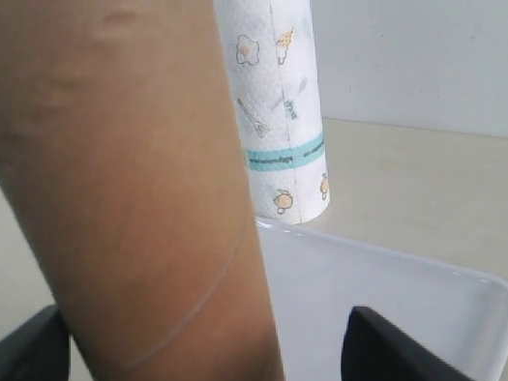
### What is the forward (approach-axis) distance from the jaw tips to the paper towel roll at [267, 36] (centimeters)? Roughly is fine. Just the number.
32

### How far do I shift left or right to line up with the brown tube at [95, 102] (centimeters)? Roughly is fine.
2 to the left

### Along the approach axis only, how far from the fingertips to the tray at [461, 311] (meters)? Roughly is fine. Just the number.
0.19

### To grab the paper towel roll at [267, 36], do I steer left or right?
right

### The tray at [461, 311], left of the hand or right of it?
right

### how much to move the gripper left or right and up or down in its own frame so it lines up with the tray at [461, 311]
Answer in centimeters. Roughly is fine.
18 to the right; 11 down

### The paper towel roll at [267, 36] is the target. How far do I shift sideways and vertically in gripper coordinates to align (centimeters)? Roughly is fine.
5 to the right; 7 up

